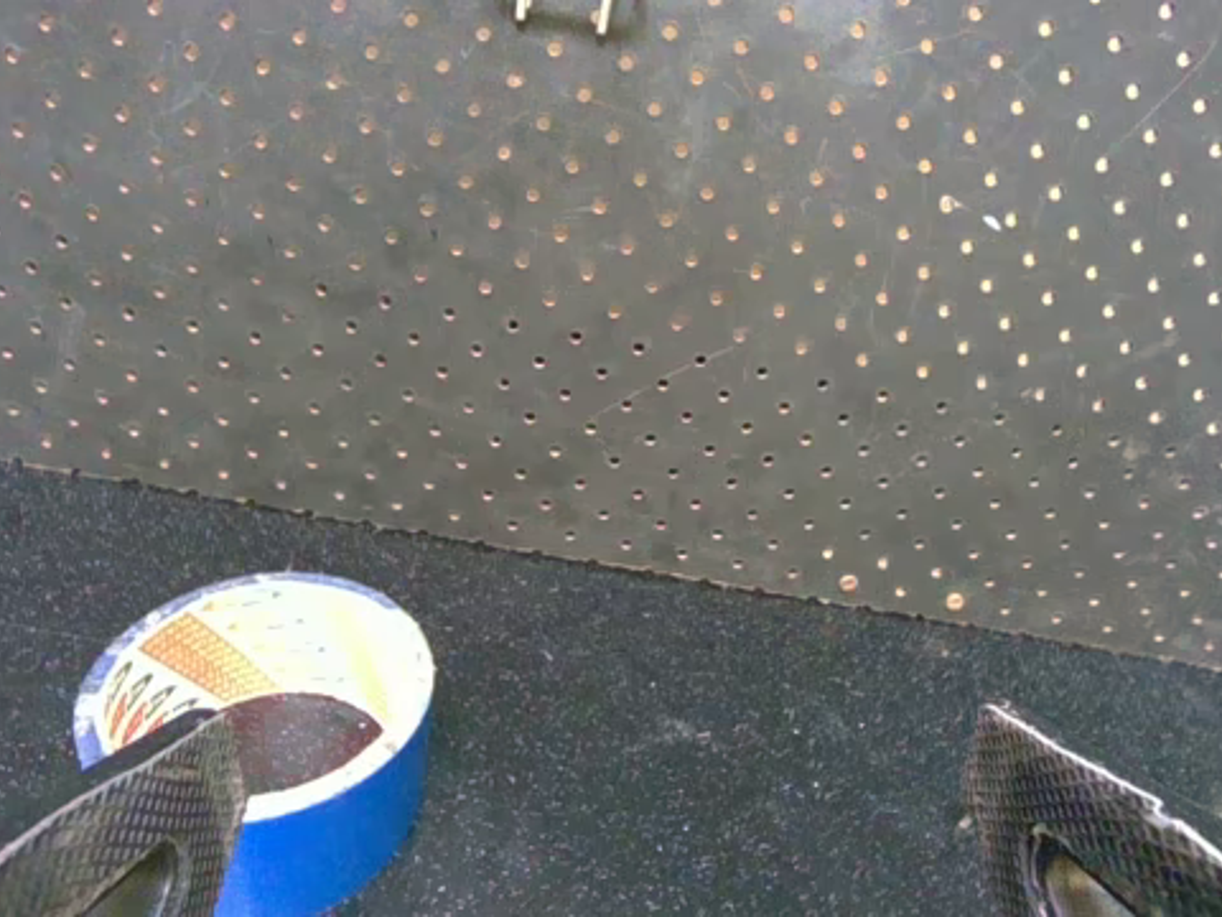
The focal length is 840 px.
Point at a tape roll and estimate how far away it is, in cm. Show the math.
Position in the image: (291, 650)
Opposite edges: (166, 604), (393, 852)
Span in the image = sqrt((393 - 166)**2 + (852 - 604)**2) = 336 px
Physical span ~ 9.4 cm
Distance from the camera = focal length * physical span / span in the image = 840 * 9.4 / 336 = 23.5 cm
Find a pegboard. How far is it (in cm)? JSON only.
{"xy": [861, 304], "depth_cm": 32.8}
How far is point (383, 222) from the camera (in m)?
0.33
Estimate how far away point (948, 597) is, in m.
0.38
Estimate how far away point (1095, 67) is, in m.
0.29
